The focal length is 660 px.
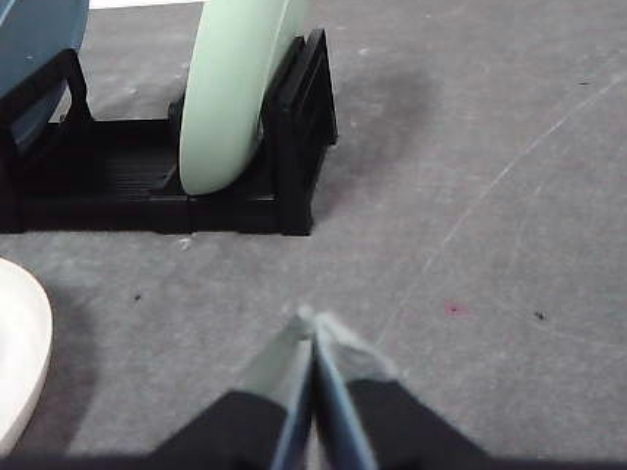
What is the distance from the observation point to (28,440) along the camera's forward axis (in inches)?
10.91

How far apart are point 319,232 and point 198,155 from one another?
0.089 metres

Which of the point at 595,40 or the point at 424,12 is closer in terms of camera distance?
the point at 595,40

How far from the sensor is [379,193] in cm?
39.0

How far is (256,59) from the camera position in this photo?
0.291 m

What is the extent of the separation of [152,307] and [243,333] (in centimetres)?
5.4

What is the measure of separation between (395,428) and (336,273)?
249 millimetres

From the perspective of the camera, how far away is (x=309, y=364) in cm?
11.1

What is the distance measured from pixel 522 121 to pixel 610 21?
7.91 inches

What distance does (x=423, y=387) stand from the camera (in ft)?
0.890

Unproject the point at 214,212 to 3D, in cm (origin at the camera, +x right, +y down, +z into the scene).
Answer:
(-5.6, -1.3, 37.1)

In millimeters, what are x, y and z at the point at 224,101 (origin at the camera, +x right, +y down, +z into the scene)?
(-40, -60, 291)

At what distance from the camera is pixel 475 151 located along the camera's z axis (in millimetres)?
415

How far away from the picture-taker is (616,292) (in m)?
0.300

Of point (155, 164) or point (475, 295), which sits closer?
point (475, 295)

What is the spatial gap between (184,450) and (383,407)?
0.091 feet

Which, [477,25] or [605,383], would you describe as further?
[477,25]

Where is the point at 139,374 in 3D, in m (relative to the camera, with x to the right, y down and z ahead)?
(-0.077, 0.062, 0.298)

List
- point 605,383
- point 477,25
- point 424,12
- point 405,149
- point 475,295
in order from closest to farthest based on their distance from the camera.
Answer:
point 605,383 → point 475,295 → point 405,149 → point 477,25 → point 424,12

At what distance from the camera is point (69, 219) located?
394 mm

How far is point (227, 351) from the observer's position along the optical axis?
302mm

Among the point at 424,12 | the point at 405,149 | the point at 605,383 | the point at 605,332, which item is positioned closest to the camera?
the point at 605,383

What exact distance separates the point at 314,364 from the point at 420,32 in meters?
0.533
